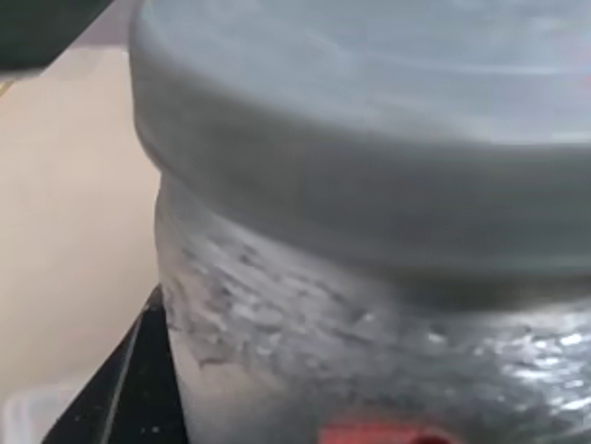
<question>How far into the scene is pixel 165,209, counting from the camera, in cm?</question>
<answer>About 5.9 cm from the camera.</answer>
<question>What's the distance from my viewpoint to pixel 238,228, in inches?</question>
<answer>2.1 in from the camera.</answer>
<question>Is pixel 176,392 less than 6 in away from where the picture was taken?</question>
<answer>Yes</answer>
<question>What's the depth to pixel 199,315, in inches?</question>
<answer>It's roughly 2.3 in from the lens.</answer>
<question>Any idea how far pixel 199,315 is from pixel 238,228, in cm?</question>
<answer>They're about 0.8 cm apart.</answer>
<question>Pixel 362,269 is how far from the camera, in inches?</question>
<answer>Approximately 2.0 in.</answer>
